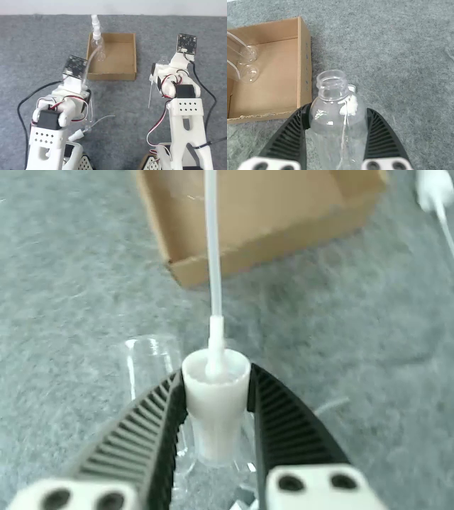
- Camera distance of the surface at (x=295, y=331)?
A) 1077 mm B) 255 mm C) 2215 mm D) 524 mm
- B
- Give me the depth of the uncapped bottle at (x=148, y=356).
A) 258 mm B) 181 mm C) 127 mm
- A
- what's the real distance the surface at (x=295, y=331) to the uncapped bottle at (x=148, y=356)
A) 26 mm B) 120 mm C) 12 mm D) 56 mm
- B
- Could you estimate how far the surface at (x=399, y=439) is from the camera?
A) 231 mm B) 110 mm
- A
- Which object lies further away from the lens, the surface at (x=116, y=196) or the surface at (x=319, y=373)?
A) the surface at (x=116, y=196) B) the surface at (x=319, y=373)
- A
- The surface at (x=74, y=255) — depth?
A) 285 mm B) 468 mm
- A
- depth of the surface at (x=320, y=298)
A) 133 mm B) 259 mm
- B
